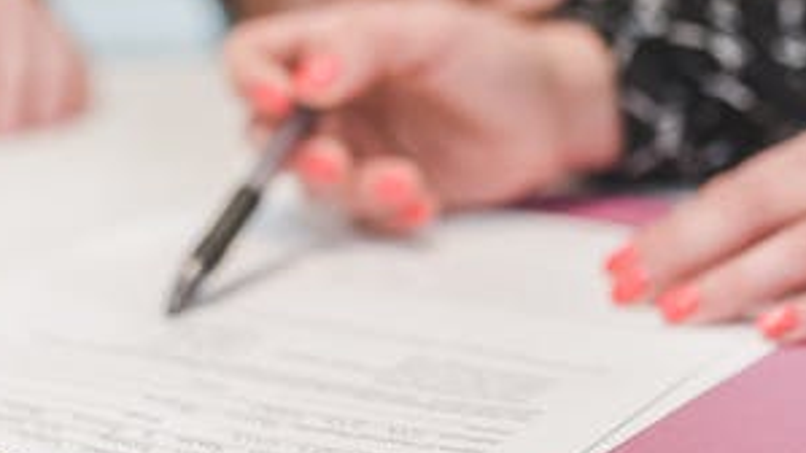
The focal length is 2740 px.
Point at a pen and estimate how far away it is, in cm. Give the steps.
Pixel: (241, 208)
Opposite edges: (168, 314), (308, 109)
Size in pixels = sqrt((308 - 168)**2 + (314 - 109)**2) = 248 px
Physical size ~ 8.2 cm
Depth = focal length * physical size / size in pixels = 2740 * 8.2 / 248 = 90.6 cm
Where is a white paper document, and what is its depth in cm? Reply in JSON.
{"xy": [254, 392], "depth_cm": 79.4}
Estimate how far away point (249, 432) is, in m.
0.766
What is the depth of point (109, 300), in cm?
87.7
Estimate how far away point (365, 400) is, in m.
0.785
